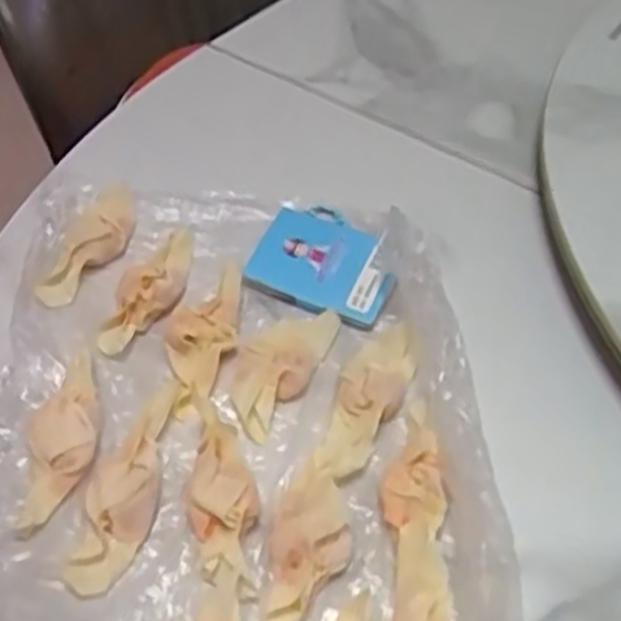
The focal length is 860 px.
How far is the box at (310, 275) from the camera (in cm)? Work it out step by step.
Endpoints: (262, 235), (389, 296)
Real size ≈ 7.7 cm
Size in pixels = sqrt((389 - 262)^2 + (296 - 235)^2) = 141 px
Depth = focal length * real size / size in pixels = 860 * 7.7 / 141 = 47.0 cm
